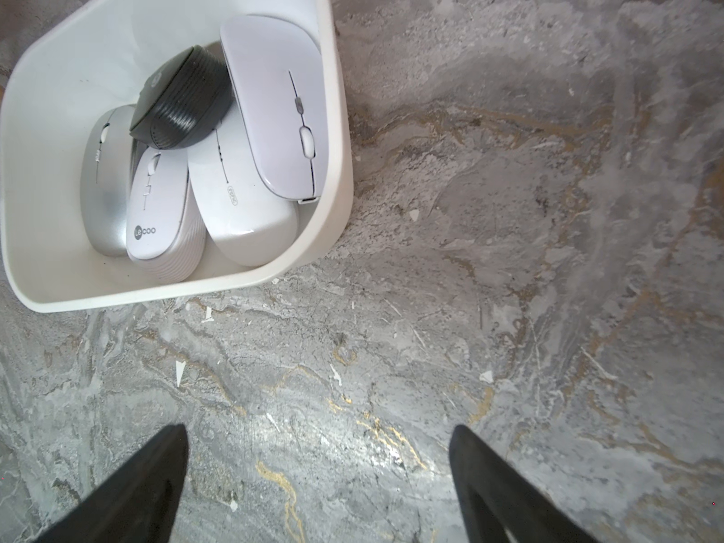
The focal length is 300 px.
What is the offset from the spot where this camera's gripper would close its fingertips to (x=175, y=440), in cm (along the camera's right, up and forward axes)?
(-4.0, 0.4, -1.4)

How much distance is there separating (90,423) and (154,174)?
21.8cm

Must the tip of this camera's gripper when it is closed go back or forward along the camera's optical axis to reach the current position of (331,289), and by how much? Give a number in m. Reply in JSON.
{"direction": "forward", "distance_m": 0.093}

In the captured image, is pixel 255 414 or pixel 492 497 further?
pixel 255 414

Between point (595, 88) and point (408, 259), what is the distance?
112mm

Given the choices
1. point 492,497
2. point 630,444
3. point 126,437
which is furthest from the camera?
point 126,437

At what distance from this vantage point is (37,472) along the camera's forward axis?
0.833 feet

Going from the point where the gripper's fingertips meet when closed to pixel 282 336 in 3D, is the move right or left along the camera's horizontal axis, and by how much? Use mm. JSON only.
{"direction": "left", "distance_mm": 40}

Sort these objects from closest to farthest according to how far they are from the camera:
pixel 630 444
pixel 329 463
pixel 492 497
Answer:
1. pixel 492 497
2. pixel 630 444
3. pixel 329 463

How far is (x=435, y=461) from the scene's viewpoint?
173 mm

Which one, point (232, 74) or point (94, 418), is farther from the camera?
point (94, 418)

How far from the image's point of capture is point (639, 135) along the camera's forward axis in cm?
15.5

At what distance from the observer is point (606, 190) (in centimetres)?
15.7

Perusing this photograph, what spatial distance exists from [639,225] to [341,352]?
153mm

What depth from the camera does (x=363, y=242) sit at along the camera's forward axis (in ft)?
0.60

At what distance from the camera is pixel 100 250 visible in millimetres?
219

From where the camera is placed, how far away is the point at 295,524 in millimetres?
191

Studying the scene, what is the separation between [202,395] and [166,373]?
38 millimetres

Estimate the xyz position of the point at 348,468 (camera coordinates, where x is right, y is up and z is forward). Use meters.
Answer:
(-0.009, -0.109, 0.183)

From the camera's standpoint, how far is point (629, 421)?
0.15m

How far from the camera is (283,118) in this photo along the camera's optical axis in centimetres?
15.5

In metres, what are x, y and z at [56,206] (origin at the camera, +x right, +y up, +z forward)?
(-0.240, 0.048, 0.205)

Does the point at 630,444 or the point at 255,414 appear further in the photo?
the point at 255,414

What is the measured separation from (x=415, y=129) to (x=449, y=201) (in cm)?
4.3

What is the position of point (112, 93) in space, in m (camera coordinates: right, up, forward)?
(-0.189, 0.126, 0.203)

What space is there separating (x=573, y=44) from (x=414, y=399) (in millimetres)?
183

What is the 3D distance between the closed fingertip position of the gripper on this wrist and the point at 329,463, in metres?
0.11
